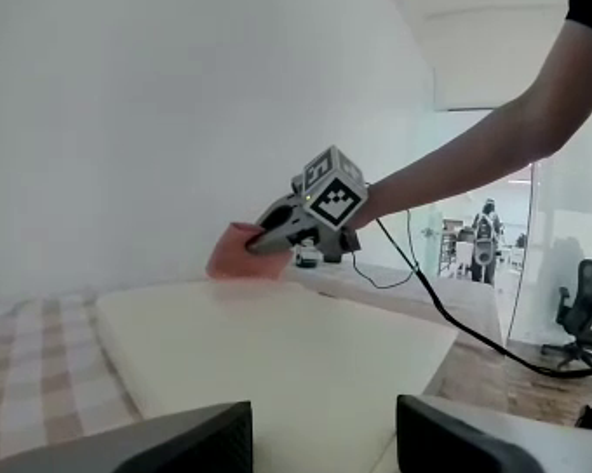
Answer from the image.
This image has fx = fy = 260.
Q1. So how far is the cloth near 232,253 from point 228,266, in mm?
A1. ~24mm

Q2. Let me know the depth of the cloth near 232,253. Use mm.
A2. ~413mm

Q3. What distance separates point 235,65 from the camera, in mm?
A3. ~662mm

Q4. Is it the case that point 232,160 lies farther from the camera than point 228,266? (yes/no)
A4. Yes

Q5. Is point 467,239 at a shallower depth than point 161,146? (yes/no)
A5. No

